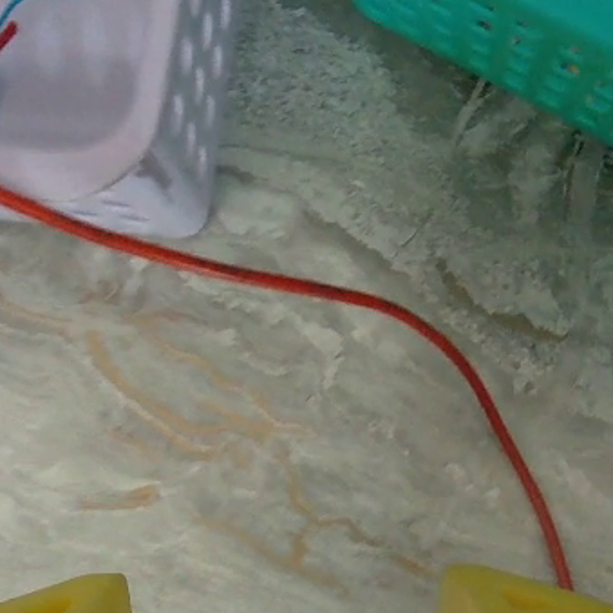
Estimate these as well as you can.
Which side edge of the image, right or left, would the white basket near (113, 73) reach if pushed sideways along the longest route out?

right

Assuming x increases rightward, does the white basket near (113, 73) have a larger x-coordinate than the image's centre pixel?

no

